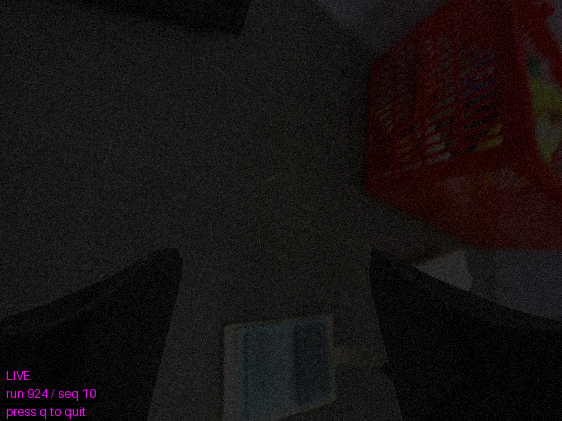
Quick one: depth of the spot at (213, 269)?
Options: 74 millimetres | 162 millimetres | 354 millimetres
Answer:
354 millimetres
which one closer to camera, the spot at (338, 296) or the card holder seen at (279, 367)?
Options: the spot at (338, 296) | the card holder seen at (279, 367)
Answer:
the card holder seen at (279, 367)
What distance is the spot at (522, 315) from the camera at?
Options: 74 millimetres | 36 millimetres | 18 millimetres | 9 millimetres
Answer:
74 millimetres
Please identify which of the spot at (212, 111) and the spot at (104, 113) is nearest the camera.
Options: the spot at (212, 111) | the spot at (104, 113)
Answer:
the spot at (104, 113)
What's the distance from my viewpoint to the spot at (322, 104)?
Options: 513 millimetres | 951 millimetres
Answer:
513 millimetres
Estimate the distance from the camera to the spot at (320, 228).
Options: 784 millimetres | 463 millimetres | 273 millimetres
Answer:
463 millimetres
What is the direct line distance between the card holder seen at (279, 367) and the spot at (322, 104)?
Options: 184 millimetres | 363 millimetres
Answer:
363 millimetres
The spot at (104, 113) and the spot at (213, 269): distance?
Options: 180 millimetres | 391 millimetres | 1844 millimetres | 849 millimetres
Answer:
180 millimetres
